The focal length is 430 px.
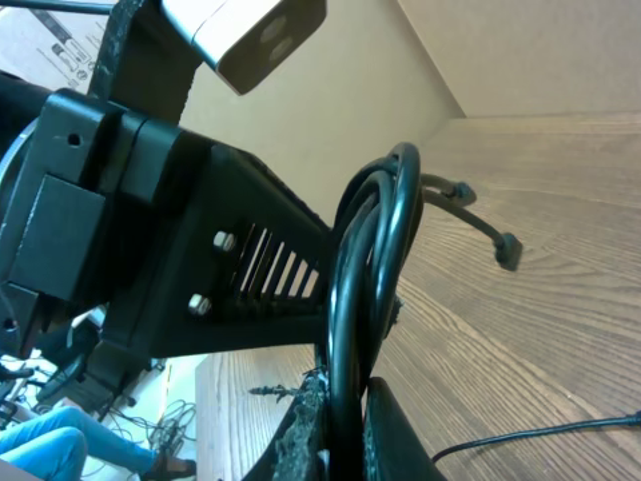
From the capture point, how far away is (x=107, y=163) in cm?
10.5

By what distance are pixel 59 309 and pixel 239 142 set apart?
80.9 centimetres

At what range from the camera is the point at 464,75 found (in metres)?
0.828

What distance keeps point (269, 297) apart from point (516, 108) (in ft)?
2.545

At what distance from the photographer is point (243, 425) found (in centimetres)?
66.5

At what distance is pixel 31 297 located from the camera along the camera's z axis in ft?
0.340

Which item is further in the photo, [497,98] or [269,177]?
[497,98]

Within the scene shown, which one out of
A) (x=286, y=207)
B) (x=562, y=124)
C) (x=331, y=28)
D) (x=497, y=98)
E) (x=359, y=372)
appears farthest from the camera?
(x=331, y=28)

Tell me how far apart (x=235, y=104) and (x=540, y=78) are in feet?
1.821

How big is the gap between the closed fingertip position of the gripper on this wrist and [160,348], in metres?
0.065

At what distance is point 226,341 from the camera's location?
0.139 metres

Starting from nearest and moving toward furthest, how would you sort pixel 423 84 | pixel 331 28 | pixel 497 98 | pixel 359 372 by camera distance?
pixel 359 372, pixel 497 98, pixel 331 28, pixel 423 84

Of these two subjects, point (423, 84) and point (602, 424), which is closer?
point (602, 424)

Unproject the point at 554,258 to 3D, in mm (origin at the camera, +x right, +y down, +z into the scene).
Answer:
(267, 21, 471)

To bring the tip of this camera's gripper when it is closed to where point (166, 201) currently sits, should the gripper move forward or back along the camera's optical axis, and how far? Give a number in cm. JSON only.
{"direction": "forward", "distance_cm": 1.8}

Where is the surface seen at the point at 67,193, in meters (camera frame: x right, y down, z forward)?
(-0.056, -0.011, 0.101)

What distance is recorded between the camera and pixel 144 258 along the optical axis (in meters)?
0.128

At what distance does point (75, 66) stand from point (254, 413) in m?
0.659

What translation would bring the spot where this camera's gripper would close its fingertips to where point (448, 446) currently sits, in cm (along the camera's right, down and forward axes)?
(11.2, 16.0, 30.5)

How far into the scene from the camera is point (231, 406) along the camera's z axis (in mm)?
730

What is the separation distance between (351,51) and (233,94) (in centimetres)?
26.2

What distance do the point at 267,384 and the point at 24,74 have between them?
2.139 feet

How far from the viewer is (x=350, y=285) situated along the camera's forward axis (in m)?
0.091

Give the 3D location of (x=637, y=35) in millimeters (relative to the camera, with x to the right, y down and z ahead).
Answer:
(378, -245, 480)

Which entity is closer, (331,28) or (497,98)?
(497,98)

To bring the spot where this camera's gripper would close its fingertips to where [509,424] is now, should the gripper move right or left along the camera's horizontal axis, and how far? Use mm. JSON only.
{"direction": "right", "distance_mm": 160}

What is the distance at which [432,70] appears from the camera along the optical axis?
94.7 cm
